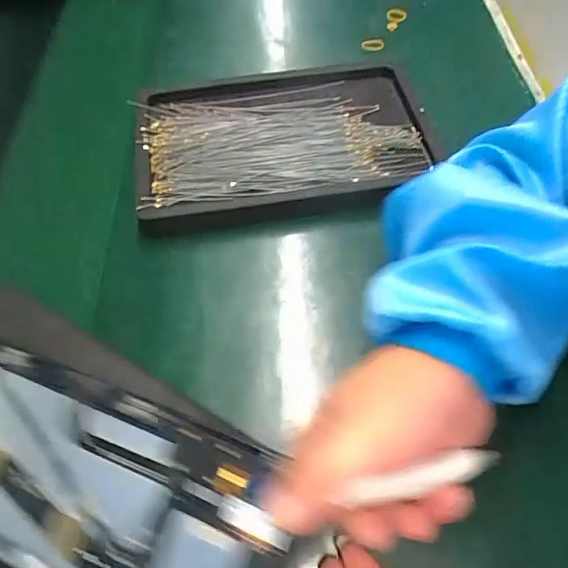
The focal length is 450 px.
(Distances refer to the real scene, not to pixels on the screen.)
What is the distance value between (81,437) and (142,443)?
1.39 inches

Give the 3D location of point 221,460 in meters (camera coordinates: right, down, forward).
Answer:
(-0.029, 0.080, 0.206)

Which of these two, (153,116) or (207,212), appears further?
(153,116)

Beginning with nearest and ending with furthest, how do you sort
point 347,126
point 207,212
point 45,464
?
point 45,464, point 207,212, point 347,126

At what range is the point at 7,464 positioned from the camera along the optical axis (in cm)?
23.2

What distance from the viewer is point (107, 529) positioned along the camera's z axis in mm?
208

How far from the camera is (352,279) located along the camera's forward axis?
0.332m

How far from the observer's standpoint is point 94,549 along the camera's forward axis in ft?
0.670

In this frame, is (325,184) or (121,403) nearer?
(121,403)

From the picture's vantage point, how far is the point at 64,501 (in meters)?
0.218

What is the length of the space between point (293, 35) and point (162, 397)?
522 millimetres

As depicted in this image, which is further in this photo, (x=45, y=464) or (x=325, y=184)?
(x=325, y=184)

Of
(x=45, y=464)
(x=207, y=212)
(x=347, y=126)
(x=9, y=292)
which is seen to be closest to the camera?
(x=45, y=464)

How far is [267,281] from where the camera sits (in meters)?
0.335

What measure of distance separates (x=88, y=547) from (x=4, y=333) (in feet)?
0.453

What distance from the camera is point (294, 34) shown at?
0.584 metres

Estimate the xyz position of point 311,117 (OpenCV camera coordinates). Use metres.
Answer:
(0.024, -0.147, 0.398)

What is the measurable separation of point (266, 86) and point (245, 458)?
0.342 metres

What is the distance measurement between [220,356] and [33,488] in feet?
0.414

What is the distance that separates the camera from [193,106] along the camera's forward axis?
41.4 centimetres

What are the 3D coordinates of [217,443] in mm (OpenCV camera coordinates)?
(-31, 74, 210)

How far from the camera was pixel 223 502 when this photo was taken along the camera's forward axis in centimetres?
19.8

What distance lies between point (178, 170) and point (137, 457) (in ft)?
0.765
